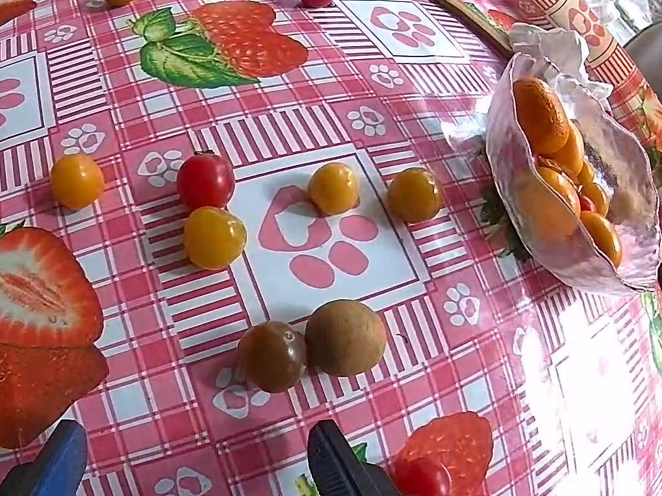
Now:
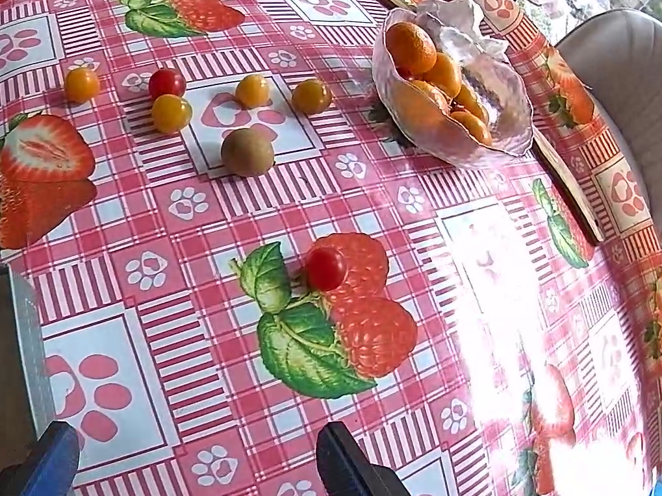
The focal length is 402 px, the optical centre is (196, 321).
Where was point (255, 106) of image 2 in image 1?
[337, 211]
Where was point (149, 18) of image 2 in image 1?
[173, 56]
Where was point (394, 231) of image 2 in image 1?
[505, 400]
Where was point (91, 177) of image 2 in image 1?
[98, 343]
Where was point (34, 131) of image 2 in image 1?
[14, 257]
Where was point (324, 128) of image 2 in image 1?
[429, 243]
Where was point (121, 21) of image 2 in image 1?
[135, 61]
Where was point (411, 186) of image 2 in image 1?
[528, 325]
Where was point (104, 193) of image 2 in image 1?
[119, 371]
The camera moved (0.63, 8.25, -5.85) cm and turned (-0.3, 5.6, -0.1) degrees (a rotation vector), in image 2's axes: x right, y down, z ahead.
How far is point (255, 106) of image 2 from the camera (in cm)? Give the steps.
In image 1: (337, 211)
Lens distortion: too large to triangulate
Estimated depth ≈ 20.8 cm
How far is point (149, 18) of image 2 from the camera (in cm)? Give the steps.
In image 1: (173, 56)
Lens distortion: too large to triangulate
Estimated depth ≈ 22.8 cm
